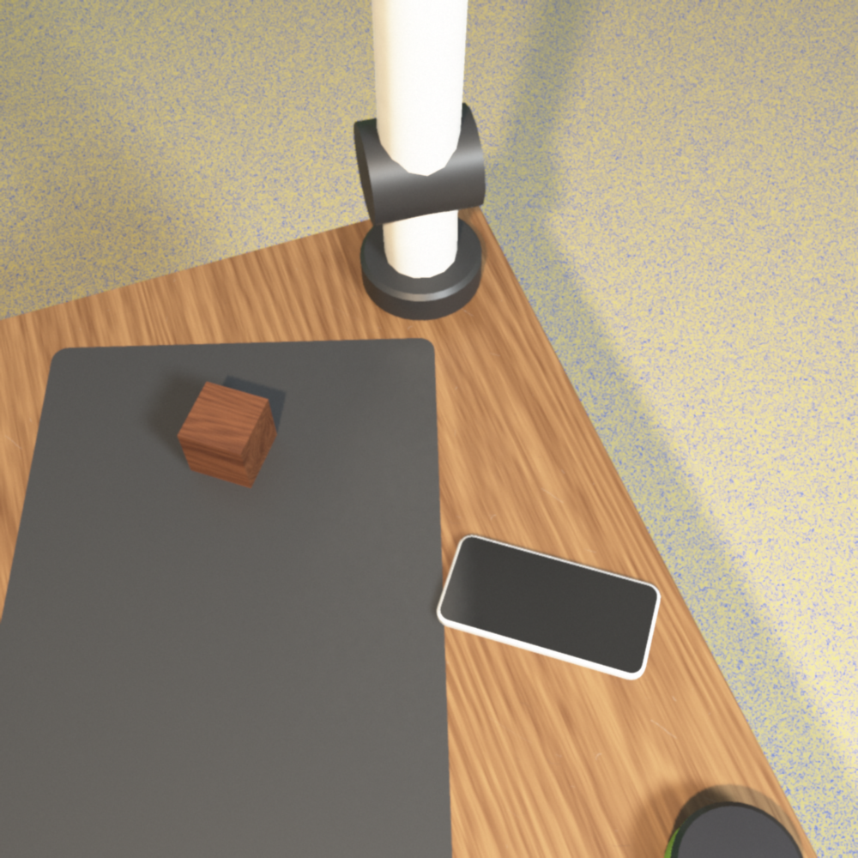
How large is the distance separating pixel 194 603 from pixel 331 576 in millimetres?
103

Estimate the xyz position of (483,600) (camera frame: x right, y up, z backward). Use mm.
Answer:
(40, -126, -799)

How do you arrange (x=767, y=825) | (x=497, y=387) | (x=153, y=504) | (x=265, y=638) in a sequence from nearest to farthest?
1. (x=767, y=825)
2. (x=265, y=638)
3. (x=153, y=504)
4. (x=497, y=387)

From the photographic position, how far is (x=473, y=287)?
944mm

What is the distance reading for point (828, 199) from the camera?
2.12 m

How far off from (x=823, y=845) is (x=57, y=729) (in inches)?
44.99

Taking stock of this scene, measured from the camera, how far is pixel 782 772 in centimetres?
154.5

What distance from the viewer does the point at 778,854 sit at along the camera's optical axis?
2.229 ft

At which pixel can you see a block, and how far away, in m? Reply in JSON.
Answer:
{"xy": [227, 434], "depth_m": 0.826}

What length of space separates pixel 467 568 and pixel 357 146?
342mm

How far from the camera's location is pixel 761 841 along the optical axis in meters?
0.68

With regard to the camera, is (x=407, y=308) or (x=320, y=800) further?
(x=407, y=308)

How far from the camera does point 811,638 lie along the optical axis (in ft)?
5.41

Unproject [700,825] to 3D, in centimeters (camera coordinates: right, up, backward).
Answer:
(17.2, -25.1, -68.9)

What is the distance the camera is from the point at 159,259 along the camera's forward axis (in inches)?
81.22

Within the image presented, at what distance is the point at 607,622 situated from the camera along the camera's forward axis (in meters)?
0.79

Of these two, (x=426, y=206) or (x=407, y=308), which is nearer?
(x=426, y=206)

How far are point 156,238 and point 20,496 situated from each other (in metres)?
1.32
